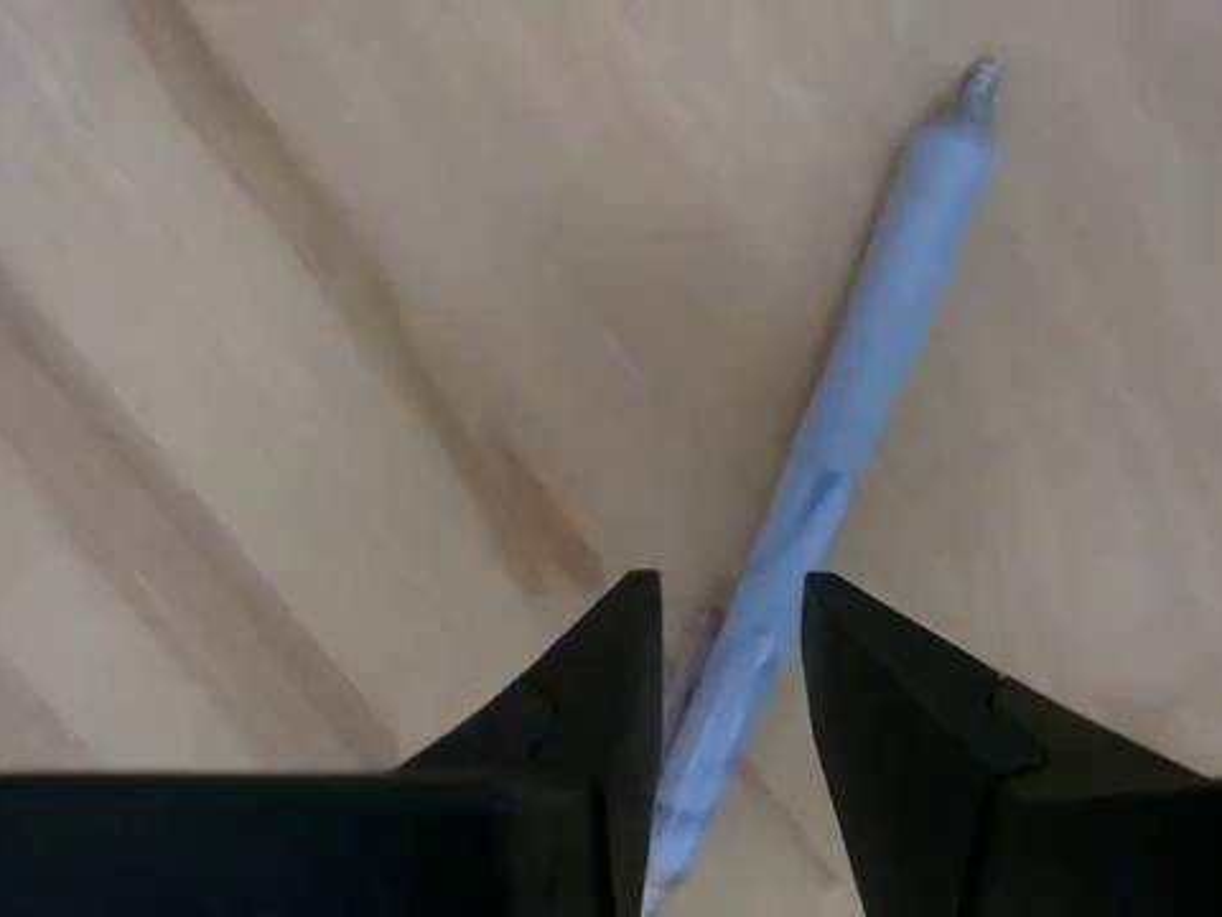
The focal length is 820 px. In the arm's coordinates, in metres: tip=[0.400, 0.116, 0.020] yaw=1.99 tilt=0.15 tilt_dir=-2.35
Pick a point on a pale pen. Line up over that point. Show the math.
Pale pen: at (836, 459)
Going straight down, the gripper lands at: (721, 538)
Offset right in the picture ≈ 0.016 m
Offset up in the picture ≈ 0.015 m
Picture right, in the arm's axes = (cos(yaw), sin(yaw)) = (cos(1.99), sin(1.99)) = (-0.407, 0.913)
Picture up, in the arm's axes = (-sin(yaw), cos(yaw)) = (-0.913, -0.407)
Move = offset right × picture right + offset up × picture up = 0.016 × (-0.407, 0.913) + 0.015 × (-0.913, -0.407) = (-0.020, 0.009) m
Target = tip + move = (0.400, 0.116) + (-0.020, 0.009) = (0.380, 0.125) m
Length of the move = √((-0.020)² + 0.009²) = 0.022 m
Lined up before the move (within 0.02 m)? 0.022 ≥ 0.02, so no
